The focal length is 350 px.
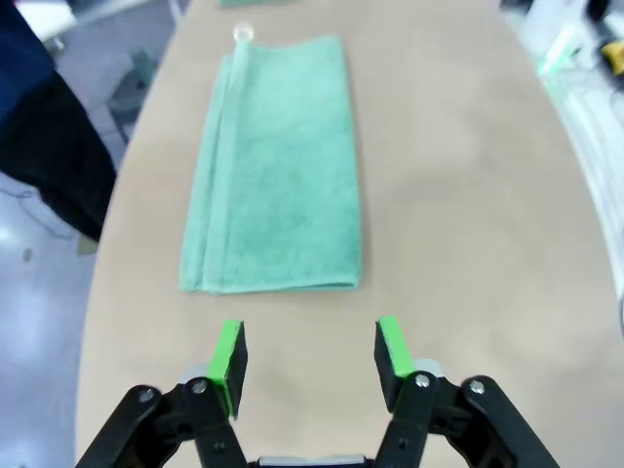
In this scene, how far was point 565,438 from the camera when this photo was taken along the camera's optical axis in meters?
0.239

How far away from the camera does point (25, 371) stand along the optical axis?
1.182 metres

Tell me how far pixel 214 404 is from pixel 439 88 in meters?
0.453

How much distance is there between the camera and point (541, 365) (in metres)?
0.274

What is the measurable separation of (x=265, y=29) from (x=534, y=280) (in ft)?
1.706

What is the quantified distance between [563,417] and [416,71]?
45.3cm

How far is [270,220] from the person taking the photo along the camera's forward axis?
1.176 ft

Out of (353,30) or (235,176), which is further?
(353,30)

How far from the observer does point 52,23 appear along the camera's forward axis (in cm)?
71.9

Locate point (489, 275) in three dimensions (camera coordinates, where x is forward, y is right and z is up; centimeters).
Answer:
(31.6, 17.6, -3.5)

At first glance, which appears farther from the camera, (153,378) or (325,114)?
(325,114)

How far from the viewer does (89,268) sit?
1360mm

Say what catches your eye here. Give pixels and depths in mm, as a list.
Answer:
- long towel (277, 167): 382 mm

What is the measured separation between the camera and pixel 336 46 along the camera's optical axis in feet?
1.507

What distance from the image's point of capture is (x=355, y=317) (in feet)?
1.031

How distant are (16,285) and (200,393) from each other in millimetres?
1970

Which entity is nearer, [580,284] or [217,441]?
[217,441]

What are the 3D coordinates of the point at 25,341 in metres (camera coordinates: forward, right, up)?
(1.242, -1.358, -0.483)
